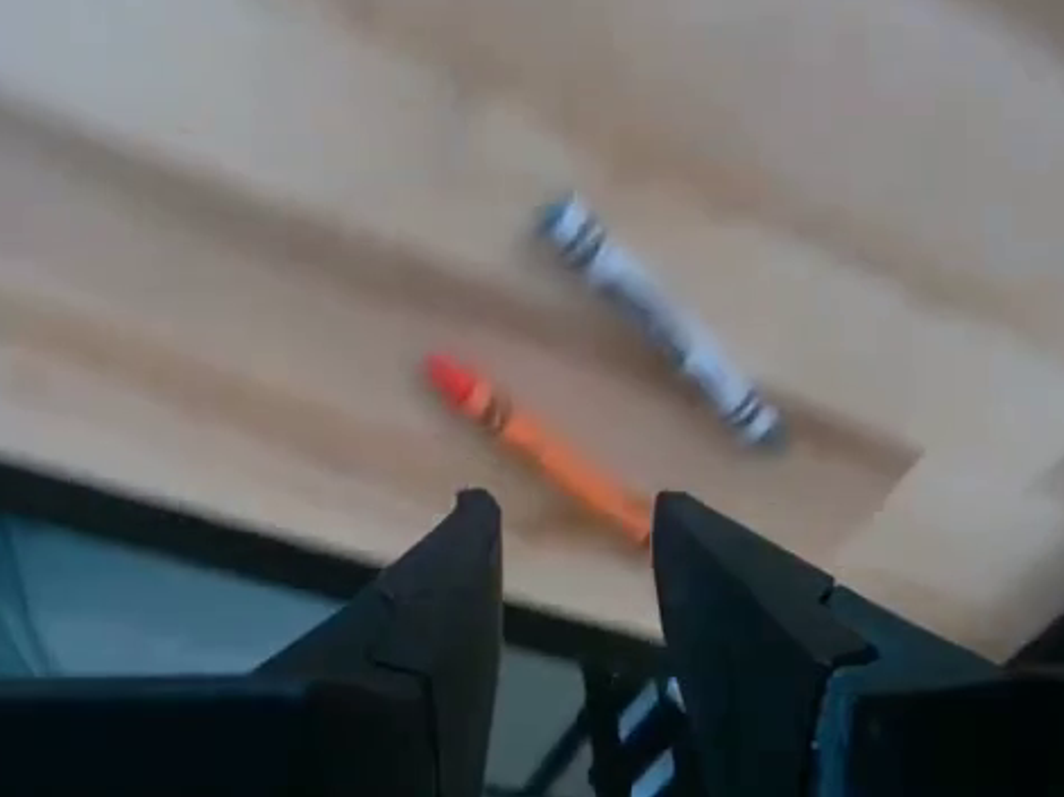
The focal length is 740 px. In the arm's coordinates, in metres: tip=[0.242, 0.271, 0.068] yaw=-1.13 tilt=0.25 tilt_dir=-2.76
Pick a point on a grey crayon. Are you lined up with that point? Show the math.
Grey crayon: at (662, 327)
Where the gripper would land: (570, 290)
Offset right in the image ≈ 0.022 m
Offset up in the image ≈ -0.010 m
Image right, in the arm's axes = (cos(yaw), sin(yaw)) = (cos(-1.13), sin(-1.13)) = (0.427, -0.904)
Image up, in the arm's axes = (-sin(yaw), cos(yaw)) = (0.904, 0.427)
Move = offset right * image right + offset up * image up = 0.022 * (0.427, -0.904) + (-0.010) * (0.904, 0.427) = (0.000, -0.024) m
Target = tip + move = (0.242, 0.271) + (0.000, -0.024) = (0.242, 0.247) m
Distance to move = sqrt(0.000^2 + (-0.024)^2) = 0.024 m
Lined up (within 0.02 m)? 0.024 >= 0.02, so no
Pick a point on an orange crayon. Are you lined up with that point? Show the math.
Orange crayon: at (539, 451)
Where the gripper would land: (570, 290)
Offset right in the image ≈ -0.007 m
Offset up in the image ≈ -0.047 m
Image right, in the arm's axes = (cos(yaw), sin(yaw)) = (cos(-1.13), sin(-1.13)) = (0.427, -0.904)
Image up, in the arm's axes = (-sin(yaw), cos(yaw)) = (0.904, 0.427)
Move = offset right * image right + offset up * image up = -0.007 * (0.427, -0.904) + (-0.047) * (0.904, 0.427) = (-0.045, -0.014) m
Target = tip + move = (0.242, 0.271) + (-0.045, -0.014) = (0.197, 0.257) m
Distance to move = sqrt((-0.045)^2 + (-0.014)^2) = 0.047 m
Lined up (within 0.02 m)? 0.047 >= 0.02, so no
